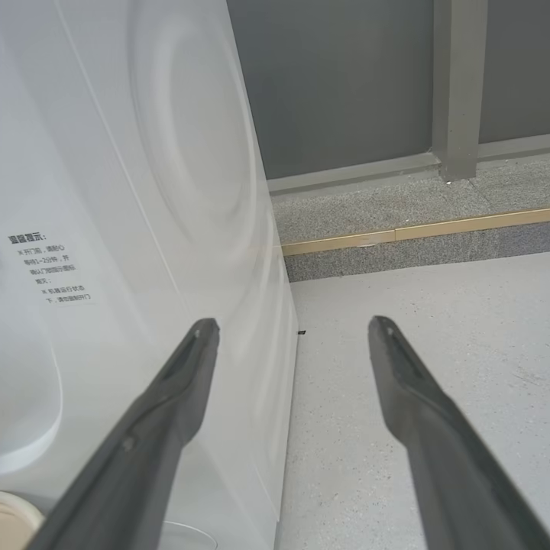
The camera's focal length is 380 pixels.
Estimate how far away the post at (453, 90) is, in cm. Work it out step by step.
Physical size: about 11.7 cm
Opposite edges: (433, 90), (482, 91)
Size in pixels = sqrt((482 - 433)^2 + (91 - 90)^2) = 49 px
Depth = focal length * physical size / size in pixels = 380 * 11.7 / 49 = 90.7 cm
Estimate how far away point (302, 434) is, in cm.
63.1
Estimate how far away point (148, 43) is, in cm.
27.6
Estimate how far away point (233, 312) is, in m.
0.412
